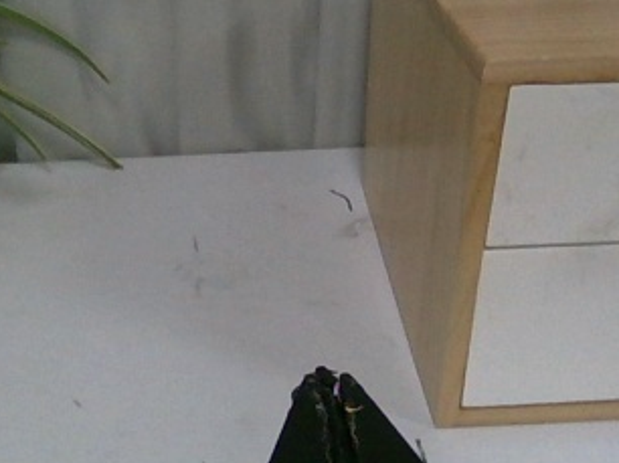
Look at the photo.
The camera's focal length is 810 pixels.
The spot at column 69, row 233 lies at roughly 0.582 m from the camera.
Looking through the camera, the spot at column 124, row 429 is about 0.431 m away.
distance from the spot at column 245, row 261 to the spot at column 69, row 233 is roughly 0.134 m
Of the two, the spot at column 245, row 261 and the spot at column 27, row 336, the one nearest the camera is the spot at column 27, row 336.
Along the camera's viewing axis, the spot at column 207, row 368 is 0.473 m out.
